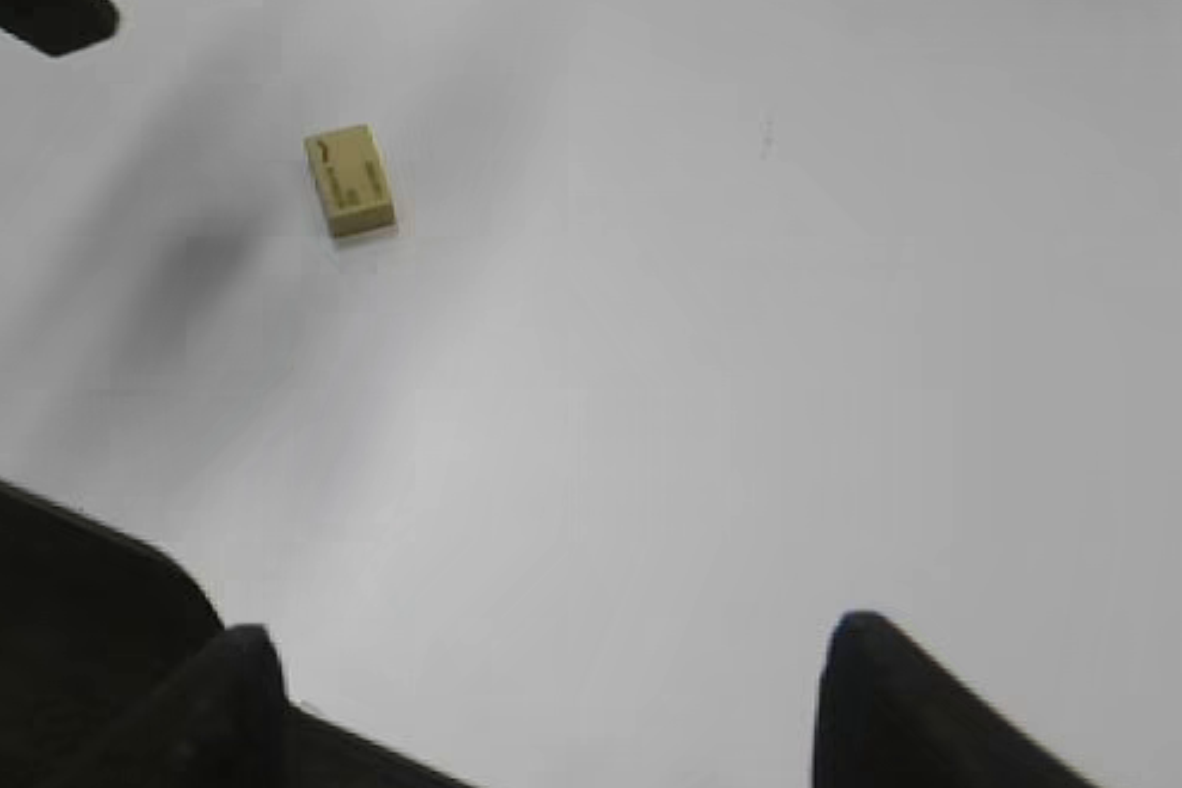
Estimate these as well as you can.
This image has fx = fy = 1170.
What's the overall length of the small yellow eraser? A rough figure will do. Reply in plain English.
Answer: Measured along its longest side, the small yellow eraser is about 33 mm.
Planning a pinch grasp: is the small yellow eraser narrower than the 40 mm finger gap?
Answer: Yes.
